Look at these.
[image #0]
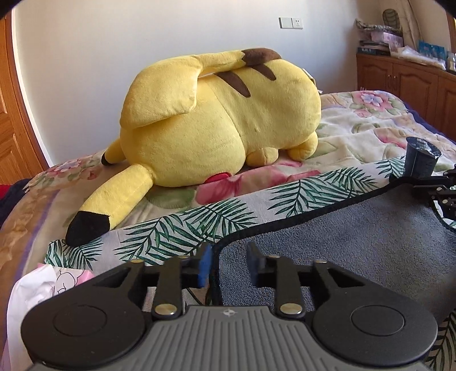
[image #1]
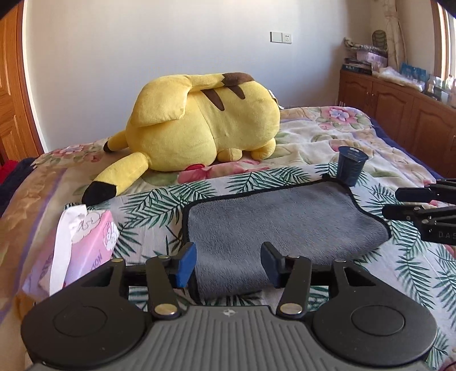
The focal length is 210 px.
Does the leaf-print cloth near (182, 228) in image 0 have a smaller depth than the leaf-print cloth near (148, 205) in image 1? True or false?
True.

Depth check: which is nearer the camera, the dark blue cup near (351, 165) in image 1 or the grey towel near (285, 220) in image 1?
The grey towel.

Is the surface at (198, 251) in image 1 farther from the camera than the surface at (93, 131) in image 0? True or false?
False.

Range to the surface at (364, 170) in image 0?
Roughly 11.2 inches.

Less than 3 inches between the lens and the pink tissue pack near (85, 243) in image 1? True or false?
False.

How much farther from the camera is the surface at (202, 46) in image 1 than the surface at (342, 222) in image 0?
35.8 inches.

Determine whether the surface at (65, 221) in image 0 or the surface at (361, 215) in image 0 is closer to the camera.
The surface at (361, 215) in image 0.

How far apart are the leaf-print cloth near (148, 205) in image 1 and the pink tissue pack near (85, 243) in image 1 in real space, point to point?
Roughly 5.9 inches.

